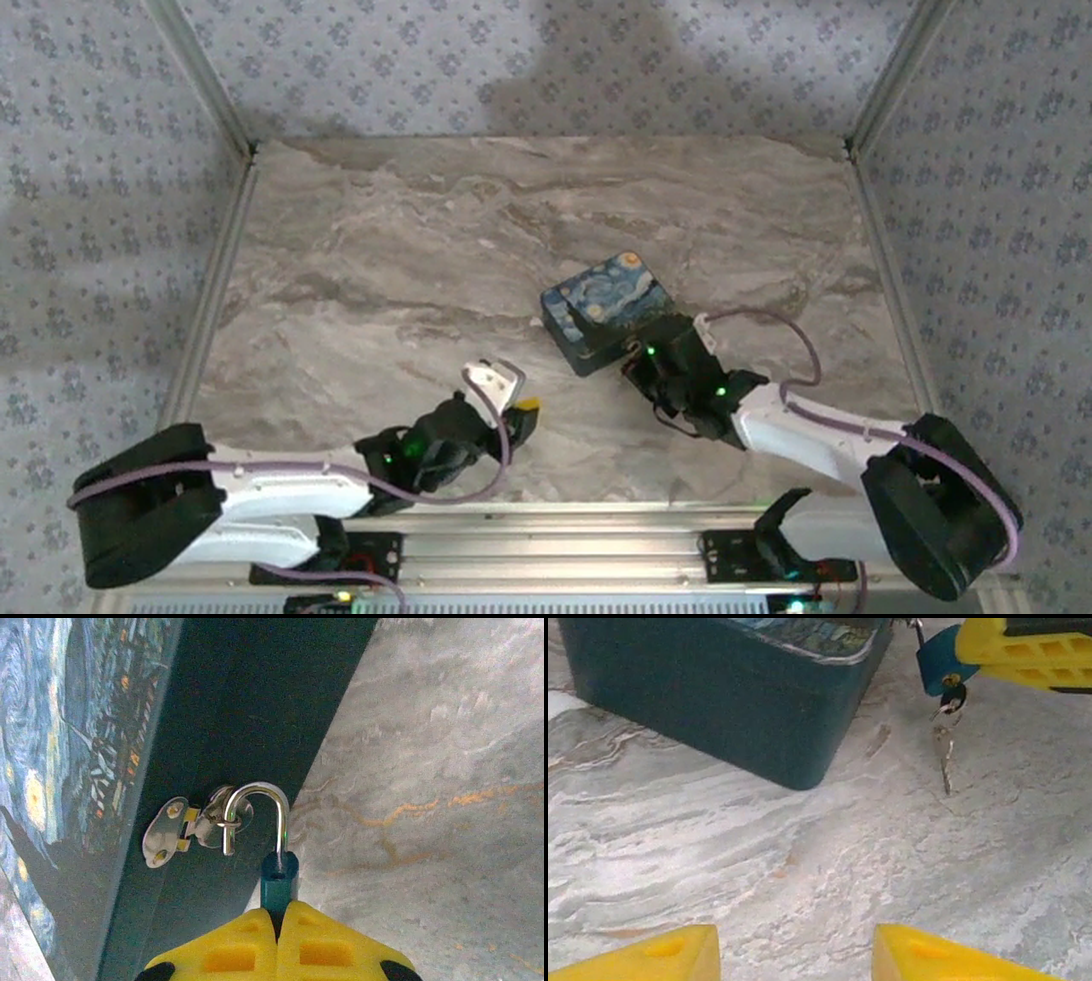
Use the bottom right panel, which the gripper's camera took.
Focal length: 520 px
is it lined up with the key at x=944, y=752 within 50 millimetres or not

nope

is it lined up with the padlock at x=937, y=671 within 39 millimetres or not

nope

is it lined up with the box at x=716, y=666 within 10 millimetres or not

nope

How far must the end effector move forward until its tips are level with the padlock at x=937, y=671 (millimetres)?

152 millimetres

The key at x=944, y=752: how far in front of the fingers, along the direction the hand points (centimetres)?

15.1 centimetres

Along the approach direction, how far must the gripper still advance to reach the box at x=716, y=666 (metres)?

0.111 metres

